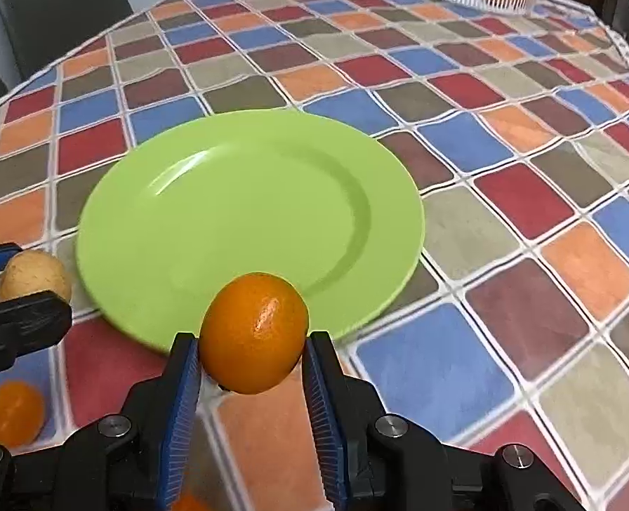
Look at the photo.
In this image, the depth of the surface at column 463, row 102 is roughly 38.9 centimeters.
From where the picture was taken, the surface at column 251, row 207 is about 28.0 centimeters away.
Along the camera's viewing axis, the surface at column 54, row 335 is 11.0 centimeters out.
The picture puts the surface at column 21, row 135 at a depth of 35.6 centimeters.
